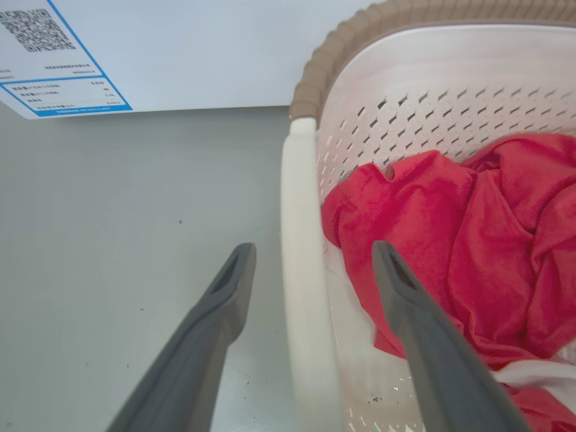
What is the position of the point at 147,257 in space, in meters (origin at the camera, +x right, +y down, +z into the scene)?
(-0.104, 0.031, 0.228)

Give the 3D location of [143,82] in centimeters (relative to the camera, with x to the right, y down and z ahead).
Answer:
(-9.3, -8.7, 19.5)

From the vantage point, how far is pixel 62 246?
23.0cm

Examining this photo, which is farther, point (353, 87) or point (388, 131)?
point (388, 131)

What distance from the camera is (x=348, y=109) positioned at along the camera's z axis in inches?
5.76

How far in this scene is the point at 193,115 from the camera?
25.0cm

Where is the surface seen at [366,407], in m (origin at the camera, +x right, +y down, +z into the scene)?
(0.051, 0.125, 0.189)

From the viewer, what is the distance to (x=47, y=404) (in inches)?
8.22

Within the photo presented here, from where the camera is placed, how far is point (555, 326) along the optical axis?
14.9 centimetres

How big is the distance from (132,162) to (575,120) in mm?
326

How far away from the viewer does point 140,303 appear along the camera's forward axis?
222 mm

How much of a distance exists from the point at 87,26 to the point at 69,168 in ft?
0.42

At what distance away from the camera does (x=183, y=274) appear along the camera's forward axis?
22.6cm

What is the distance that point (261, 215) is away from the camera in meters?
0.23

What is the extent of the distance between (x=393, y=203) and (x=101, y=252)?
0.22m

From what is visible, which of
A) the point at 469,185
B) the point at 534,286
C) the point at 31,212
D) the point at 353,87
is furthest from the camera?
the point at 31,212

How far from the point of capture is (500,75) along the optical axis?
0.14 meters

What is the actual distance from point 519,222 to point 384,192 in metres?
0.09

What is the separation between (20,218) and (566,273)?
0.37 meters

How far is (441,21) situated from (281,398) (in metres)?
0.24

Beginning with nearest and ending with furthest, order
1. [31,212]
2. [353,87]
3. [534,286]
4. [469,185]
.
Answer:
1. [353,87]
2. [534,286]
3. [469,185]
4. [31,212]

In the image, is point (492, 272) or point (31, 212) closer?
point (492, 272)

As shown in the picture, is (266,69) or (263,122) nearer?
(266,69)
